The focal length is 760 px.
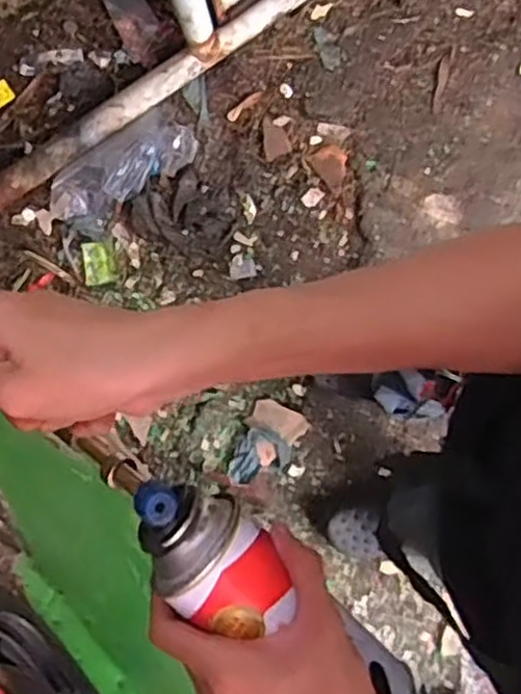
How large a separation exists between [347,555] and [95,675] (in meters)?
0.940

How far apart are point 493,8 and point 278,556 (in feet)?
4.197

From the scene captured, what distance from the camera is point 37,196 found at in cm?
134.0

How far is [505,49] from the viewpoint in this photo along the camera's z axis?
4.544ft

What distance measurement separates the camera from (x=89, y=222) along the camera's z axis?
1.369 m

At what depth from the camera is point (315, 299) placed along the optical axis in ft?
1.187

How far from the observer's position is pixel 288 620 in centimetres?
44.5

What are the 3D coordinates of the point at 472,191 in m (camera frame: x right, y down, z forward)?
(0.388, -0.293, 1.382)

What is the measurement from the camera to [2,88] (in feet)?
4.254

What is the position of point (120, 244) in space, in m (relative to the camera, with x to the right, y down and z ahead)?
(-0.261, -0.196, 1.385)

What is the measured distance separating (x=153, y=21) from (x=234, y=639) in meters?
1.189

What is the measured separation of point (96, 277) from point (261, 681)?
1.057m

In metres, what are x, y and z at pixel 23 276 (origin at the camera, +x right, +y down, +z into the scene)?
(-0.431, -0.134, 1.363)

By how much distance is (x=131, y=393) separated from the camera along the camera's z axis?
1.151ft

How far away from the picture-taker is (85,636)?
50.0 cm

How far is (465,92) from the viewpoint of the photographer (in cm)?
138.0

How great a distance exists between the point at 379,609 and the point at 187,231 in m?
0.735
